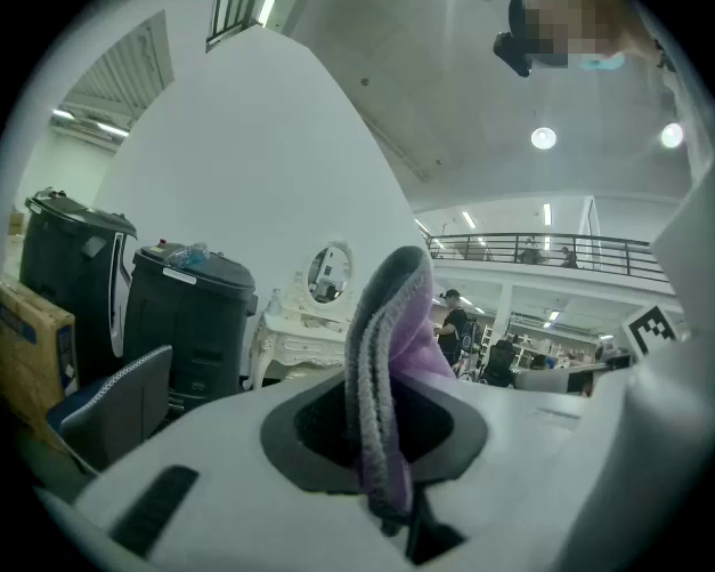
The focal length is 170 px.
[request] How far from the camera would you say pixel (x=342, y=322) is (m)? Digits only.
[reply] 1.70
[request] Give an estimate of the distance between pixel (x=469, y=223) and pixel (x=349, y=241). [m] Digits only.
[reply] 5.35
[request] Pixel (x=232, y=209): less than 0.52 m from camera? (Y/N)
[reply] N
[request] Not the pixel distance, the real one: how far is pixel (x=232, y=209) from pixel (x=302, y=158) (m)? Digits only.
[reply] 0.78
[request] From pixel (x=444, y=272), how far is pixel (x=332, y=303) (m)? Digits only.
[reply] 3.83
